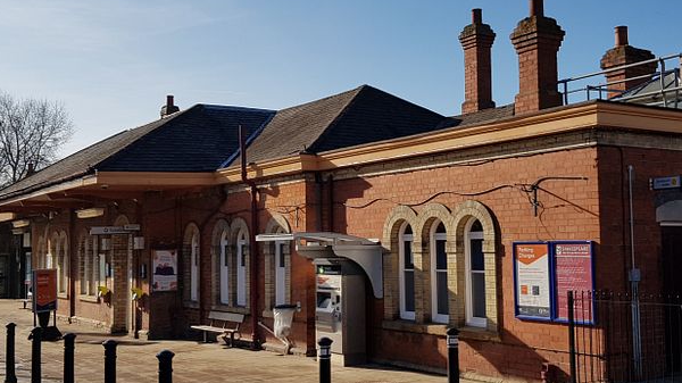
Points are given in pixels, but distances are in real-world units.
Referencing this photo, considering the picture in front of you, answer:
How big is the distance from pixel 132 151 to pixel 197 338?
4.95 meters

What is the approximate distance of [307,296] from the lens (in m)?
15.9

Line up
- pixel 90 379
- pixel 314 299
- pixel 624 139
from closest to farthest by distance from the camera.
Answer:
pixel 624 139 < pixel 90 379 < pixel 314 299

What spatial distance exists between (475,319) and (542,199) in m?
2.58

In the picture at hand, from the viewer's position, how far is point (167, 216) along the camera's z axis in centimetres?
2051

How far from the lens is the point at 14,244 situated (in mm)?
38656

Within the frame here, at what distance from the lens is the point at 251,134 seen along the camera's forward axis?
22247 millimetres

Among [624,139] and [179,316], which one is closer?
[624,139]

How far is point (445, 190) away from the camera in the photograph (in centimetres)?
1328

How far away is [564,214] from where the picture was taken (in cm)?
1127

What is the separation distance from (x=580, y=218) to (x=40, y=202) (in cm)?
1821

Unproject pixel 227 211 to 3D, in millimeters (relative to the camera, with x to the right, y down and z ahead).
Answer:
(-2711, 491, 18692)

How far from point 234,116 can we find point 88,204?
5282 millimetres

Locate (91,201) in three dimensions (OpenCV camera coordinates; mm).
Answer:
(-7421, 303, 23118)

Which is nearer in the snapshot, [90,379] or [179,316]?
[90,379]

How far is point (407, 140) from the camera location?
45.5 ft

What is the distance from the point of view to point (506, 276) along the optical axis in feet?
39.8

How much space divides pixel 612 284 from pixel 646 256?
814 mm

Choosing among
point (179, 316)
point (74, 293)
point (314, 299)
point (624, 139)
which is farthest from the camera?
point (74, 293)

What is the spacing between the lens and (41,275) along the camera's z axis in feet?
65.1

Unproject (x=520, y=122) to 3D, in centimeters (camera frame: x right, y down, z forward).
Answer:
(266, -103, 1172)

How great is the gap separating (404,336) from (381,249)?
1.68 metres

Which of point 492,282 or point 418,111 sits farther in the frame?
point 418,111
